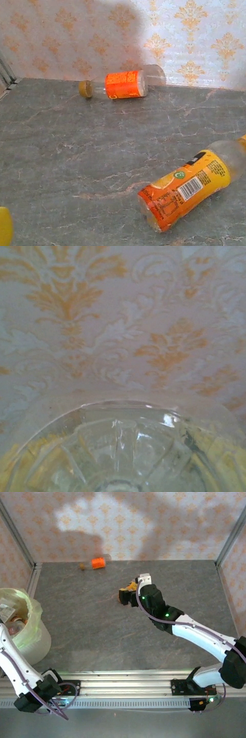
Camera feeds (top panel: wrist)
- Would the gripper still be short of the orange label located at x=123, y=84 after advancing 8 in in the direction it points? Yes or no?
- yes
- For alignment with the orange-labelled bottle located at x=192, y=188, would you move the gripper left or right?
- right
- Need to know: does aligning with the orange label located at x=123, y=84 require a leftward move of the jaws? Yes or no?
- yes
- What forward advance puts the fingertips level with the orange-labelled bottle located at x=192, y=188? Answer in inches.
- 7.2 in
